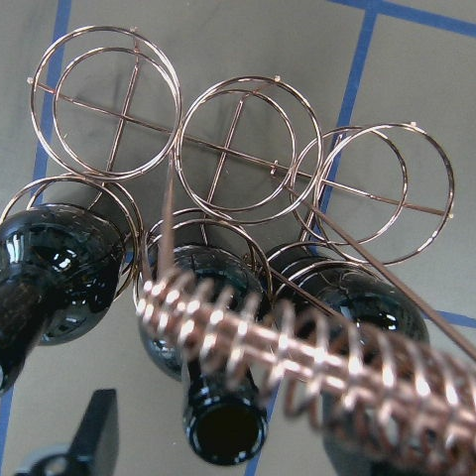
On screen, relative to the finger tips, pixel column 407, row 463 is lower.
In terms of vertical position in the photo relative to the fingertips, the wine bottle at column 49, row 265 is further up.
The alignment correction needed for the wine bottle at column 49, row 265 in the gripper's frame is 7.6 centimeters left and 4.1 centimeters up.
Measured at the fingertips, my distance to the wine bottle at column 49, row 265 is 10.4 centimeters.
